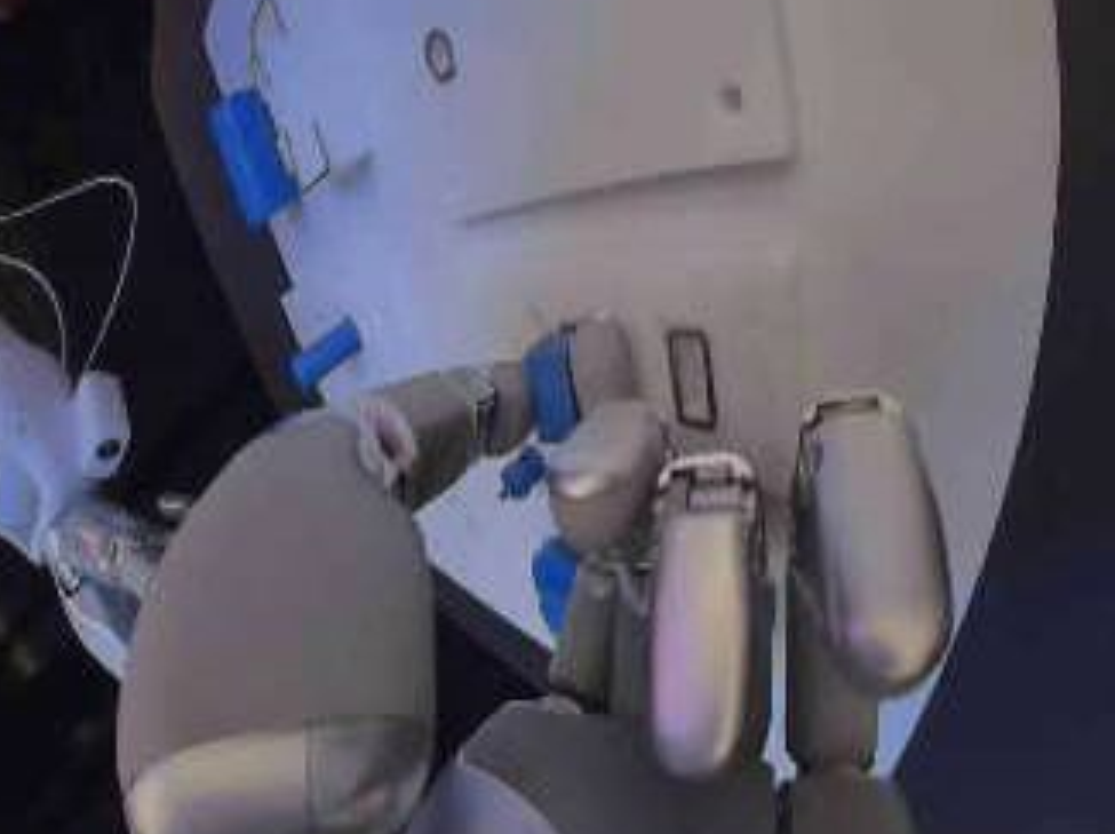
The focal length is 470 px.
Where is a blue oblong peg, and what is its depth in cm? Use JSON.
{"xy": [245, 128], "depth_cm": 19.5}
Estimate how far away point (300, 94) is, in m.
0.151
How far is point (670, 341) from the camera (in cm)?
11.2
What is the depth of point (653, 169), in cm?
9.3
